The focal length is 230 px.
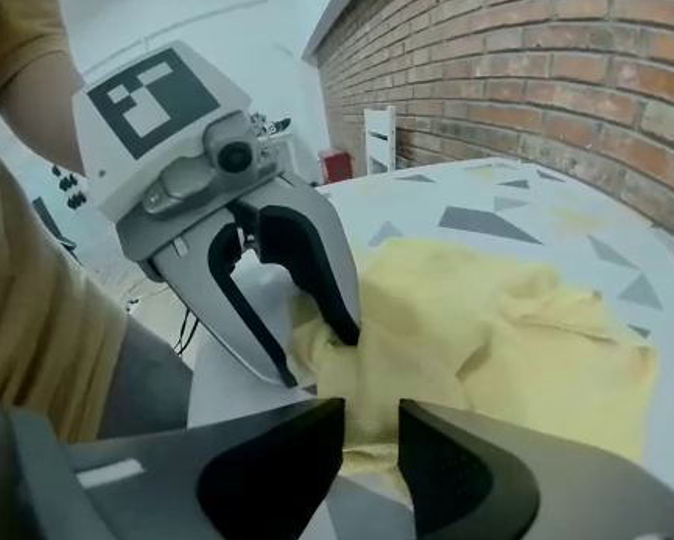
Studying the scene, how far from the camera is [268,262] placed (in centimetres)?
17.6

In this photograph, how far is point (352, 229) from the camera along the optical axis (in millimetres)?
270

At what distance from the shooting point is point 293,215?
13.7 centimetres

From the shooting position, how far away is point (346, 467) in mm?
88

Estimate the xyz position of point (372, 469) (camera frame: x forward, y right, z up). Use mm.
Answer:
(86, 14, -92)

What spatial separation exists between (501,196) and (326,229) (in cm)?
29.0

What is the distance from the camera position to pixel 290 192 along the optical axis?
14.1 centimetres

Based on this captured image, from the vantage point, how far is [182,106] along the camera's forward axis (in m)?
0.097

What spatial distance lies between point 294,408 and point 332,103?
7.303ft

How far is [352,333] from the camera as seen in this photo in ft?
0.431

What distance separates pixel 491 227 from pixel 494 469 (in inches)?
9.82

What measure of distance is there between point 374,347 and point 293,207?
95 millimetres

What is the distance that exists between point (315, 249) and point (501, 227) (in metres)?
0.215

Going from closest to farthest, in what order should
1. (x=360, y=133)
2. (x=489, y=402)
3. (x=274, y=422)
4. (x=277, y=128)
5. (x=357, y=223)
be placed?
(x=274, y=422) → (x=489, y=402) → (x=357, y=223) → (x=360, y=133) → (x=277, y=128)

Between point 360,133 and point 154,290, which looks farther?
point 154,290

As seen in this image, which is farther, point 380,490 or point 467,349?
point 467,349

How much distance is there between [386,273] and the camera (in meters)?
0.188

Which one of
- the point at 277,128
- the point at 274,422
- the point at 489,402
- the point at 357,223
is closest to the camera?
the point at 274,422

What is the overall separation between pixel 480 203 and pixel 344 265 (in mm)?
245

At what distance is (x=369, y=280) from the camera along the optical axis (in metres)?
0.183

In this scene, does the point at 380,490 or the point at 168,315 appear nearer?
the point at 380,490

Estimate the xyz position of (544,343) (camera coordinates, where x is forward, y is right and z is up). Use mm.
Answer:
(112, 133, -46)

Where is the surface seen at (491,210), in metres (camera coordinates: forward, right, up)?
(0.253, 0.191, 0.078)
